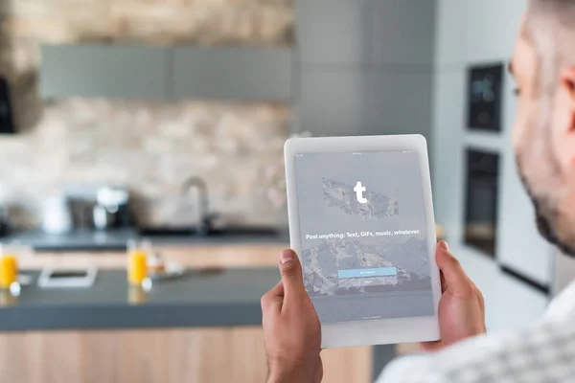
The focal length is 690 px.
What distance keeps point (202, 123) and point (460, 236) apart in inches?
69.0

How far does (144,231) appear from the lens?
167 inches

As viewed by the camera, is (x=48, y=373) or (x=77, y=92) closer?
(x=48, y=373)

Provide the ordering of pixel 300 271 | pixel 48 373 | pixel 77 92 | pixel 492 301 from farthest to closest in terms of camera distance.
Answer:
1. pixel 77 92
2. pixel 492 301
3. pixel 48 373
4. pixel 300 271

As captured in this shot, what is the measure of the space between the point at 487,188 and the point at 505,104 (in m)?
0.44

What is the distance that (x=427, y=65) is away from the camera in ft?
13.4

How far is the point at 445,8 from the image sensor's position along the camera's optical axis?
399cm

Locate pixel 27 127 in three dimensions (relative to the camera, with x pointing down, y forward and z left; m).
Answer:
(-0.39, 4.29, 1.61)

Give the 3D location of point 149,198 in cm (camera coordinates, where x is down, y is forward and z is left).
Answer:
(5, 441, 88)

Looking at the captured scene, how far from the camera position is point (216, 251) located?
12.7 feet

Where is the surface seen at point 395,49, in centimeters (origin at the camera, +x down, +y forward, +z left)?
(-83, 405, -63)

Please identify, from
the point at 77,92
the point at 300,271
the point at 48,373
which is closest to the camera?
the point at 300,271

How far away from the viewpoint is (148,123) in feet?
14.3

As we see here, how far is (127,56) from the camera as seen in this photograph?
3.94 metres

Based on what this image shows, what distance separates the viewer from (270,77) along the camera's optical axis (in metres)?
4.03

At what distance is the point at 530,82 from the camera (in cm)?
66

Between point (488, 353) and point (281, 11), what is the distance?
412 centimetres

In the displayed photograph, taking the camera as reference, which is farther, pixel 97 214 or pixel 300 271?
pixel 97 214

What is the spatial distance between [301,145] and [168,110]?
3.50 metres

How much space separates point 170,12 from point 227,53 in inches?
22.8

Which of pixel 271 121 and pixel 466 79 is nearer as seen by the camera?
pixel 466 79

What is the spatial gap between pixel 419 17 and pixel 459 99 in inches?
24.0

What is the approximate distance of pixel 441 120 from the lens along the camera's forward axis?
13.3 feet
